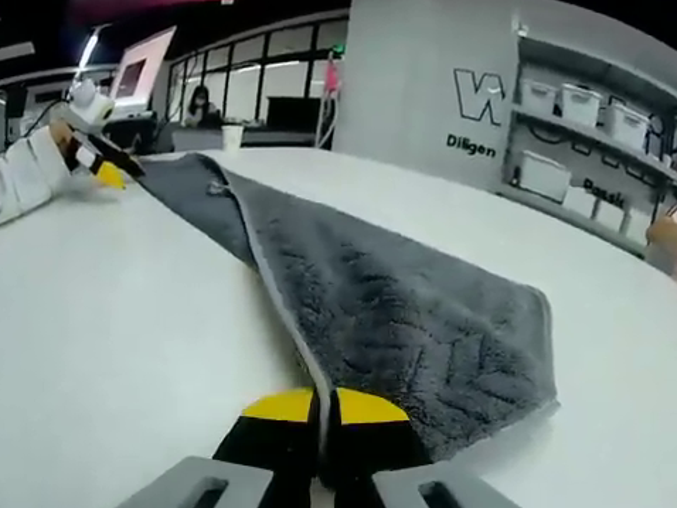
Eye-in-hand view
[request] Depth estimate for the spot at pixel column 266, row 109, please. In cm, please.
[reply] Somewhere near 423.3 cm.
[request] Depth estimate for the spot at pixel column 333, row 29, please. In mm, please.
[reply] 3194 mm.
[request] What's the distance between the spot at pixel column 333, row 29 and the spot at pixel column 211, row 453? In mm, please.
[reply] Looks like 4380 mm.
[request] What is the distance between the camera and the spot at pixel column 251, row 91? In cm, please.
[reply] I'd say 430.4 cm.
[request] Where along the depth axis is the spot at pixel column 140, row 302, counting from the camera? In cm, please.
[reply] 17.0 cm.
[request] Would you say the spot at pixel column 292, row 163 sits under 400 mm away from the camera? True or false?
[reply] False.
